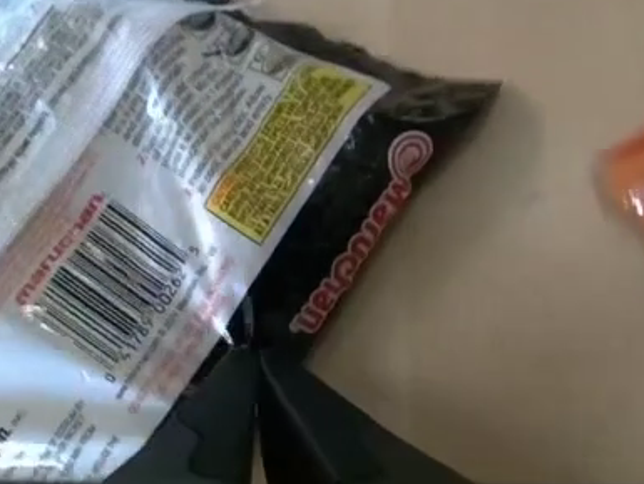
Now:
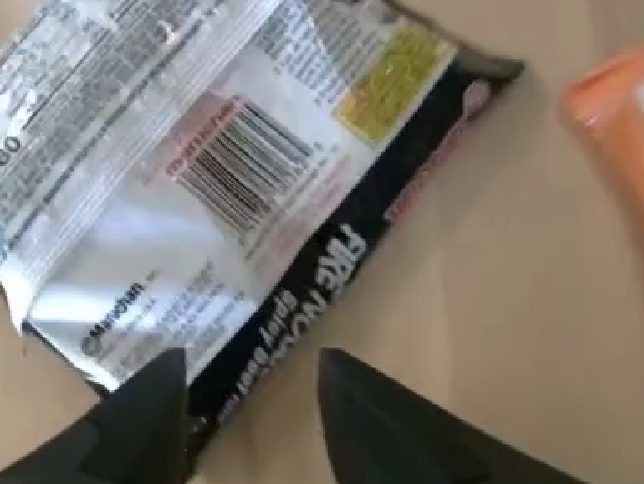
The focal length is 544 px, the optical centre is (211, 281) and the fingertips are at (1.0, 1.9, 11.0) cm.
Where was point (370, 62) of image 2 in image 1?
[254, 131]
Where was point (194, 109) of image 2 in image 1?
[44, 218]
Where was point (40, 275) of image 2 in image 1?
out of view
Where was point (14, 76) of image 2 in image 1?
out of view
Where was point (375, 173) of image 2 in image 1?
[269, 275]
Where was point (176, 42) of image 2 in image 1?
[19, 143]
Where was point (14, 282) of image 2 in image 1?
out of view
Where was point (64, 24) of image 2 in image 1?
out of view
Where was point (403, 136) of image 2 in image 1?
[300, 225]
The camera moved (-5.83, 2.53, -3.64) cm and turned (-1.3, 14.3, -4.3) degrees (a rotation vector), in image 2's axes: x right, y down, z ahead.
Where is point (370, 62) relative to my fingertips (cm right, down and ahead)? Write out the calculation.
Same point in image 1: (254, 131)
Lens distortion: small
Corrected for the turn = (254, 131) rotated by (1.3, -14.3, 4.3) degrees = (129, 115)
Parallax in x = 129 - 370 = -241 px
Pixels from centre = 129 - 211 = -82 px
Depth = (focal length · move right - pixels from centre · move ahead) / parallax = (544 · (-5.83) - (-82) · (-3.64)) / (-241) = (-3171.52 - 298.48) / (-241) = -3470 / (-241) = 14.4 cm
Right of the camera = (x - centre x) · depth / focal length = (370 - 211) · 14.4 / 544 = 4.2 cm
Down from the camera = (y - centre y) · depth / focal length = (62 - 281) · 14.4 / 544 = -5.8 cm
Offset = (right, down, depth) - fingertips = (4.2, -5.8, 14.4) - (1.0, 1.9, 11.0) = (3.2, -7.7, 3.4) cm
Is that point where the fingertips would close? no
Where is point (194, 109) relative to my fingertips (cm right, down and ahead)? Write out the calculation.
Same point in image 1: (44, 218)
Lens distortion: small
Corrected for the turn = (44, 218) rotated by (1.3, -14.3, 4.3) degrees = (-115, 178)
Parallax in x = -115 - 194 = -309 px
Pixels from centre = -115 - 211 = -326 px
Depth = (focal length · move right - pixels from centre · move ahead) / parallax = (544 · (-5.83) - (-326) · (-3.64)) / (-309) = (-3171.52 - 1186.64) / (-309) = -4358.16 / (-309) = 14.1 cm
Right of the camera = (x - centre x) · depth / focal length = (194 - 211) · 14.1 / 544 = -0.4 cm
Down from the camera = (y - centre y) · depth / focal length = (109 - 281) · 14.1 / 544 = -4.5 cm
Offset = (right, down, depth) - fingertips = (-0.4, -4.5, 14.1) - (1.0, 1.9, 11.0) = (-1.4, -6.4, 3.1) cm
Is that point where the fingertips would close? no
